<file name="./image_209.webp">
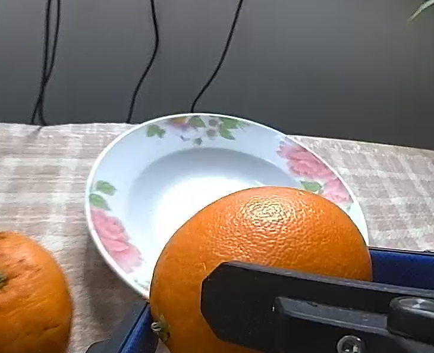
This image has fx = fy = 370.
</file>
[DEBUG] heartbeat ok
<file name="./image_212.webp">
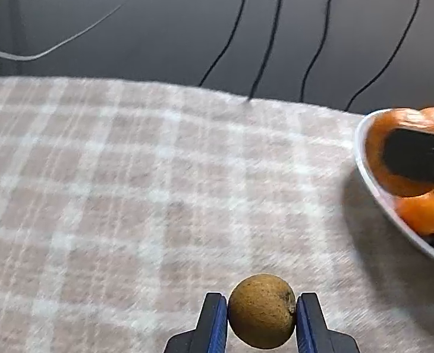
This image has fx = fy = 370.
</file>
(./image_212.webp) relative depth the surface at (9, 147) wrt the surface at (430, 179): 109 mm
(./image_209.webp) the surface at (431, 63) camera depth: 471 mm
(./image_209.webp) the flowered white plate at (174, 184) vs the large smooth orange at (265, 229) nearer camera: the large smooth orange
